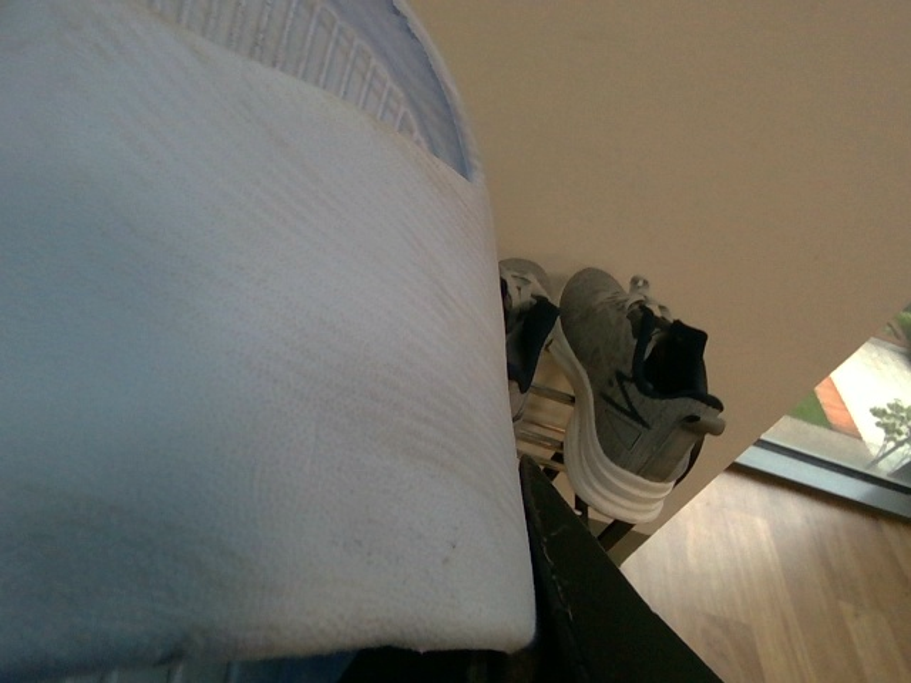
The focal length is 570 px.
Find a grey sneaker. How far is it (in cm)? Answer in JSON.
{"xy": [646, 411], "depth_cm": 31.7}
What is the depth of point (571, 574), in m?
0.067
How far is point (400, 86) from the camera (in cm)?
8.9
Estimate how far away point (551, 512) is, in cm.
7.4
